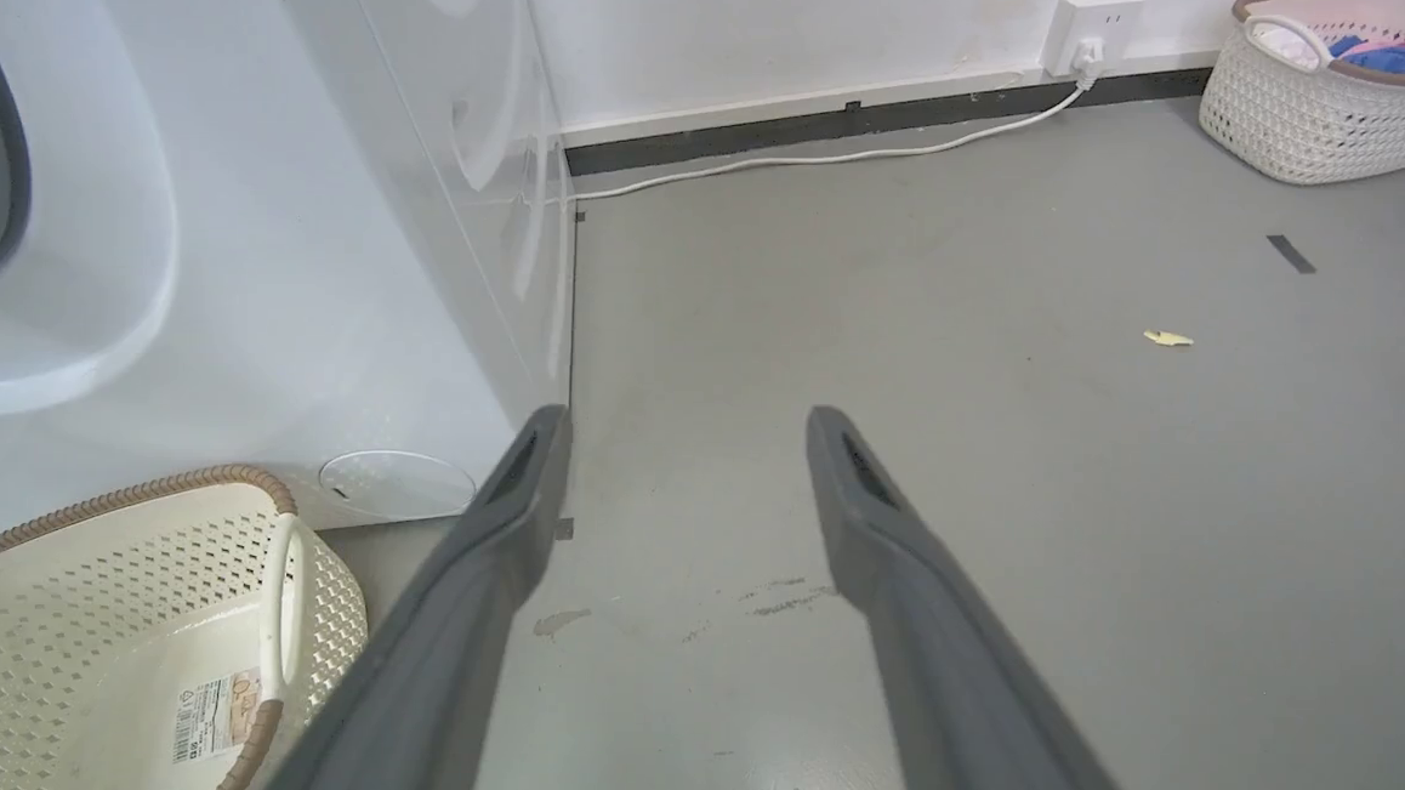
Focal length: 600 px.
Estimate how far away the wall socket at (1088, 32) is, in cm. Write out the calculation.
Actual span: about 11.1 cm
Endpoints: (1053, 21), (1126, 45)
Span in the image = sqrt((1126 - 1053)^2 + (45 - 21)^2) = 77 px
Distance = focal length * actual span / span in the image = 600 * 11.1 / 77 = 86.5 cm
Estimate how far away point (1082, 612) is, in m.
0.48
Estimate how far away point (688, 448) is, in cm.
61.0
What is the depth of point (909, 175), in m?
0.84
